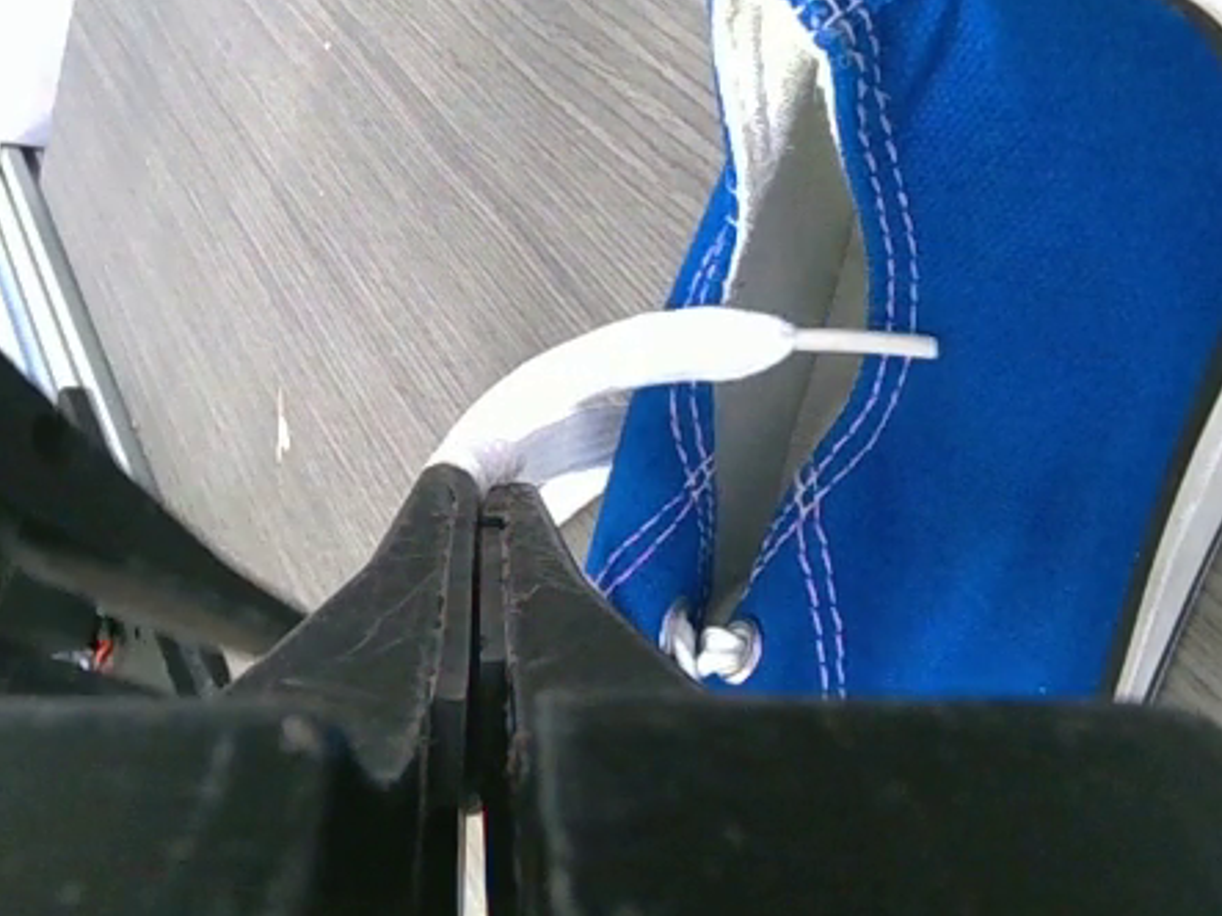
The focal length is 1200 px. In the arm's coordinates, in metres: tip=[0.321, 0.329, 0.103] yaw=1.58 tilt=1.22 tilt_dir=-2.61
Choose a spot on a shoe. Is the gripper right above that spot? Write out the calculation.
Shoe: at (1030, 188)
Where the gripper would land: (651, 487)
Offset right in the image ≈ 0.051 m
Offset up in the image ≈ 0.035 m
Image right, in the arm's axes = (cos(yaw), sin(yaw)) = (cos(1.58), sin(1.58)) = (-0.009, 1.000)
Image up, in the arm's axes = (-sin(yaw), cos(yaw)) = (-1.000, -0.009)
Move = offset right × image right + offset up × image up = 0.051 × (-0.009, 1.000) + 0.035 × (-1.000, -0.009) = (-0.035, 0.051) m
Goal = tip + move = (0.321, 0.329) + (-0.035, 0.051) = (0.286, 0.380) m
Distance to move = √((-0.035)² + 0.051²) = 0.062 m
Lined up (within 0.02 m)? 0.062 ≥ 0.02, so no
